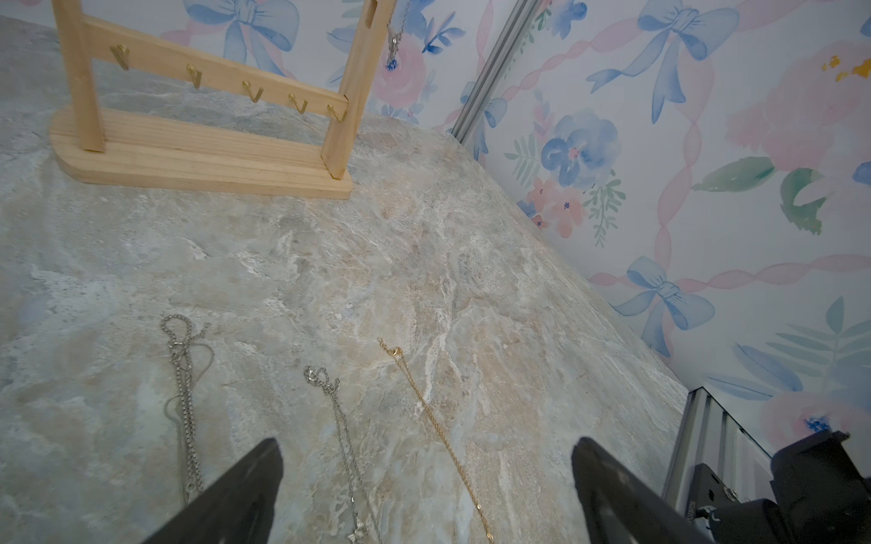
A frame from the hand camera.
* **finger-to-pine jewelry display stand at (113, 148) gap (cm):** 34.1
